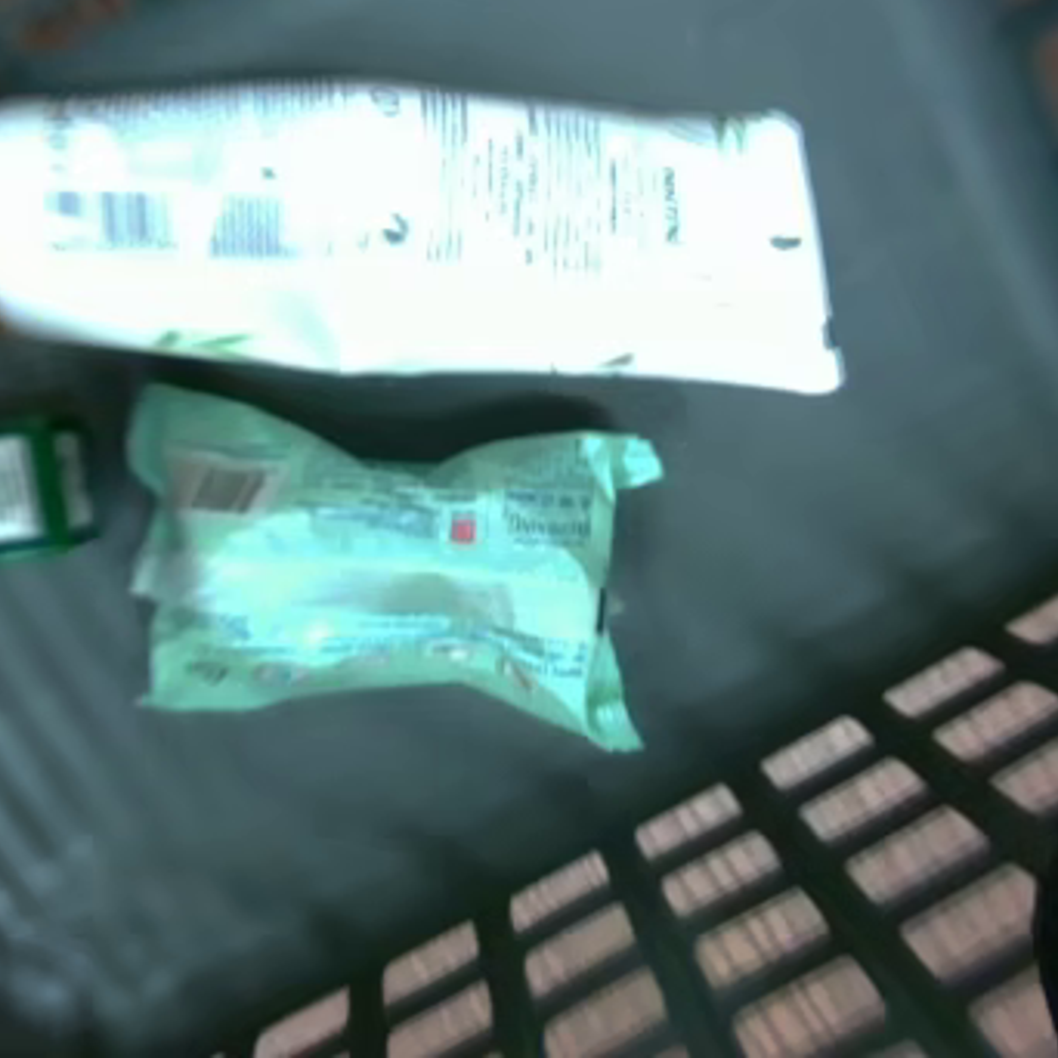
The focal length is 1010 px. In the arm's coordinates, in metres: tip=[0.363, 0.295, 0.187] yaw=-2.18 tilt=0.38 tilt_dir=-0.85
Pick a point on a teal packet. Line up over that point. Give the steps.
Teal packet: pixel (341, 573)
Going straight down, the gripper lands at: (432, 601)
Error right in the image ≈ -0.020 m
Error up in the image ≈ 0.006 m
Image right, in the arm's axes = (cos(yaw), sin(yaw)) = (cos(-2.18), sin(-2.18)) = (-0.572, -0.820)
Image up, in the arm's axes = (-sin(yaw), cos(yaw)) = (0.820, -0.572)
Move = error right * image right + error up * image up = -0.020 * (-0.572, -0.820) + 0.006 * (0.820, -0.572) = (0.016, 0.013) m
New position = tip + move = (0.363, 0.295) + (0.016, 0.013) = (0.379, 0.308) m
Distance to move = sqrt(0.016^2 + 0.013^2) = 0.021 m
Lined up before moving (within 0.02 m)? 0.021 >= 0.02, so no
